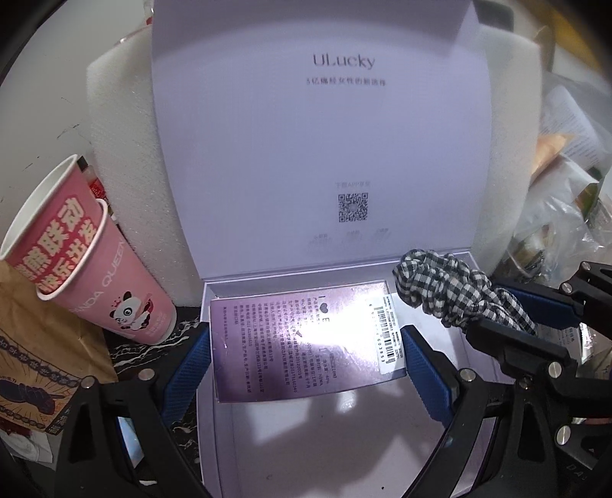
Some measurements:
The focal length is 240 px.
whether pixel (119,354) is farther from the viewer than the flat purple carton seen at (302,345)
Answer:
yes
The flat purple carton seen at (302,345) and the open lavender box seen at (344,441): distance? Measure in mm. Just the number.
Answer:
116
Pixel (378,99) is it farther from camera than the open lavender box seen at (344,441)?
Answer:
no
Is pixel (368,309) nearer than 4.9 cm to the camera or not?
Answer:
no
